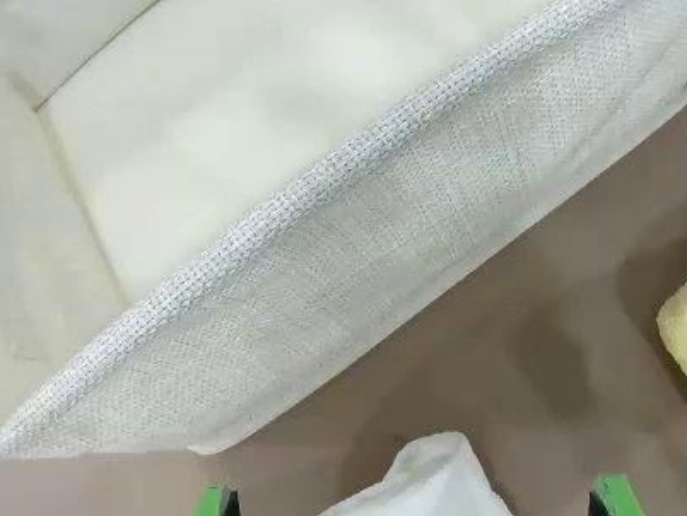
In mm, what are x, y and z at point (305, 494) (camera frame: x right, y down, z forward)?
(-17, 95, 237)

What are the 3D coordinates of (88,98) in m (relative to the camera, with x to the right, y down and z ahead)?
(-0.136, -0.086, 0.304)

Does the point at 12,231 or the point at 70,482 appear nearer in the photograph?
the point at 12,231

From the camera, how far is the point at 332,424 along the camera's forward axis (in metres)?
0.241

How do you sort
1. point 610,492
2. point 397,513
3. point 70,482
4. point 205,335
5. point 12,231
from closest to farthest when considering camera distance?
point 610,492 → point 205,335 → point 397,513 → point 12,231 → point 70,482

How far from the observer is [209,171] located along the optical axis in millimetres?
276

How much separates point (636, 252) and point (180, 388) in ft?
0.588

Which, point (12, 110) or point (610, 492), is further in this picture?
point (12, 110)

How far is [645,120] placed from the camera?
21.4cm

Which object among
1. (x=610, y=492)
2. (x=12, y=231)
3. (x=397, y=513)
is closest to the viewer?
(x=610, y=492)

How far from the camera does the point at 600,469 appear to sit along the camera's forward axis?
21.4cm

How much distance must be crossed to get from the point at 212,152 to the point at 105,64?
93mm

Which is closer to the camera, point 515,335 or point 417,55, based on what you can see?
point 515,335

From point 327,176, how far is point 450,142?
1.22 inches

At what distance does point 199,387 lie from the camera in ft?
0.541

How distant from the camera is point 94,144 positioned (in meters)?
0.296

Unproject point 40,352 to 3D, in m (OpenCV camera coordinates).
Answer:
(-0.104, 0.030, 0.193)

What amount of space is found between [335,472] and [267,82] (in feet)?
0.573

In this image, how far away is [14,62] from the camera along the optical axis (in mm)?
274

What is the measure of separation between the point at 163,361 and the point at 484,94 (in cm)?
9.2

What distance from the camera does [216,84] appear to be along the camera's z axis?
0.286 metres

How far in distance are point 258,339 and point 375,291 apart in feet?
0.137

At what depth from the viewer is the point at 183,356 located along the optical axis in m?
0.144
